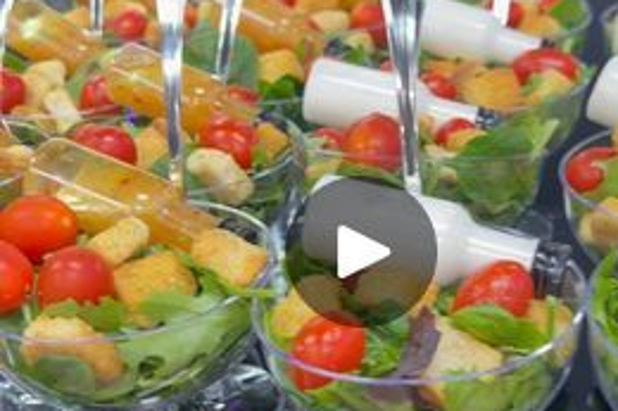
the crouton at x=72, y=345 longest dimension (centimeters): 3
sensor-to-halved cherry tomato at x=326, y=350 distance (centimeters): 54
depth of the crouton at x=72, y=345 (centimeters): 56
